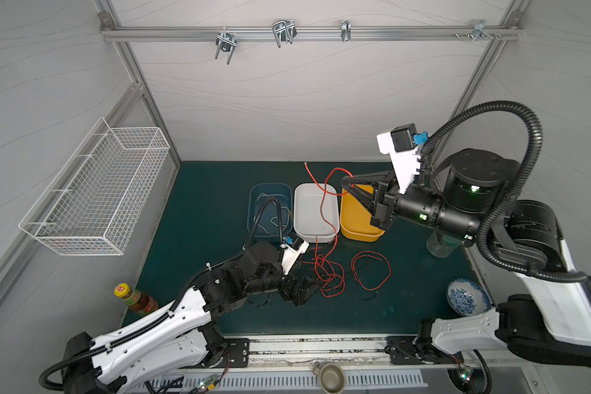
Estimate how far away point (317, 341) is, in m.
0.774
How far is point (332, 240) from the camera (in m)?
0.968
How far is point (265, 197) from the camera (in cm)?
110.6
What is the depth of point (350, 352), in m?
0.765
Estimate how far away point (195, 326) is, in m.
0.490
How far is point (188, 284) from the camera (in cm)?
51.7
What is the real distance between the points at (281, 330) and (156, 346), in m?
0.408
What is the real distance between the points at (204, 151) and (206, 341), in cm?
81.2
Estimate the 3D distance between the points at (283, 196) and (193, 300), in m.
0.650
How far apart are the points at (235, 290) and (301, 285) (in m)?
0.158
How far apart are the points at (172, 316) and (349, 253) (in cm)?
63.3
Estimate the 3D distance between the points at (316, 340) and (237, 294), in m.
0.390
